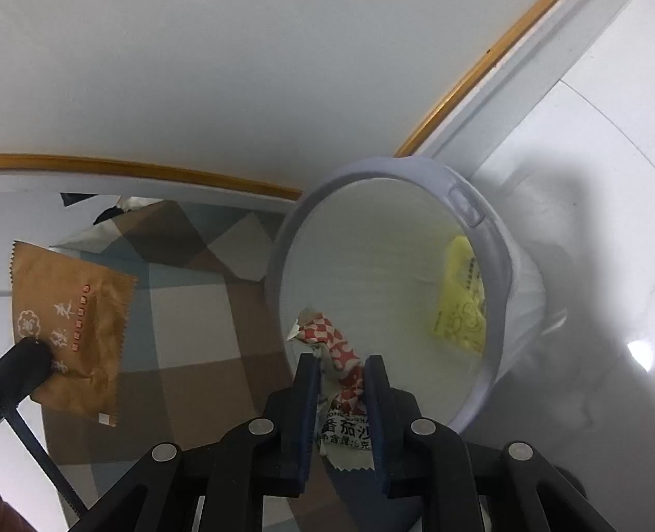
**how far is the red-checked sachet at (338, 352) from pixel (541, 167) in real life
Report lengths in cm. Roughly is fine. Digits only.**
32

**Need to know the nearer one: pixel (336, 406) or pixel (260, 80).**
pixel (336, 406)

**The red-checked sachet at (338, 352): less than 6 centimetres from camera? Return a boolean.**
false

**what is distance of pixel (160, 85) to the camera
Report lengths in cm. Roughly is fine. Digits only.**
15

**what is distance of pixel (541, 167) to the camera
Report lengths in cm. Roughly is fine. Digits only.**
29

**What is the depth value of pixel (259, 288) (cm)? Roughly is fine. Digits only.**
28

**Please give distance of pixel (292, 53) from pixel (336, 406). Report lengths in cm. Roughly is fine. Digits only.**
20

